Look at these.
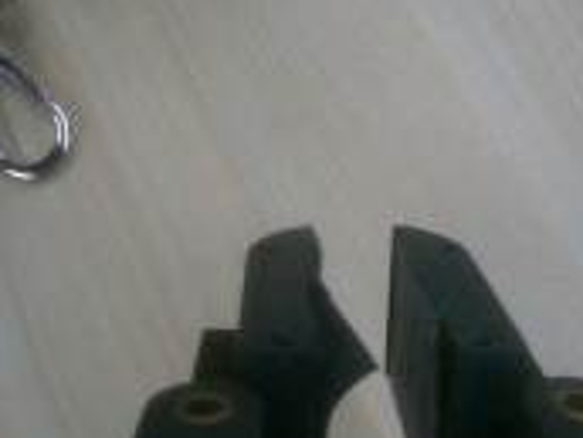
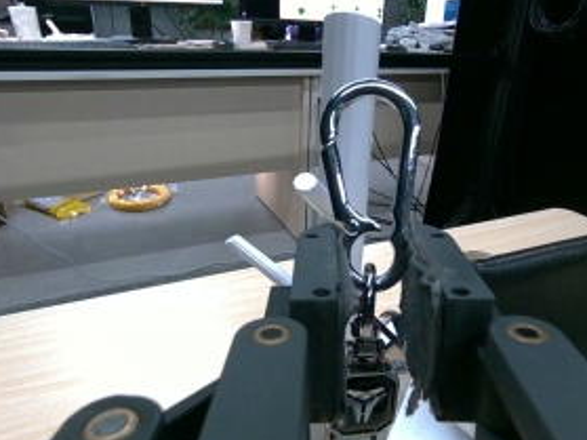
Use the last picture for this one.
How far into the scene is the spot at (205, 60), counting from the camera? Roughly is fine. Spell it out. one thousand one hundred twenty-seven millimetres
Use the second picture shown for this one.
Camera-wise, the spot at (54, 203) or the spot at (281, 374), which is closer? the spot at (281, 374)
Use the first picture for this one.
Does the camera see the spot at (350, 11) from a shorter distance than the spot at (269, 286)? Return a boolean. false
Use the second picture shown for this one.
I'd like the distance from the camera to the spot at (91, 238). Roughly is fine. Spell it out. one thousand eight hundred eighty-five millimetres
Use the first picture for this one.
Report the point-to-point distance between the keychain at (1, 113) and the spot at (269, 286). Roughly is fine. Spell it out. one hundred twenty-two millimetres
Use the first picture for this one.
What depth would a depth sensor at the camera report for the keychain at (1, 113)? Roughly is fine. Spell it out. one hundred eighty-three millimetres
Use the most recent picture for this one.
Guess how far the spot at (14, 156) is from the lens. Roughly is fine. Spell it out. one thousand three hundred forty-seven millimetres
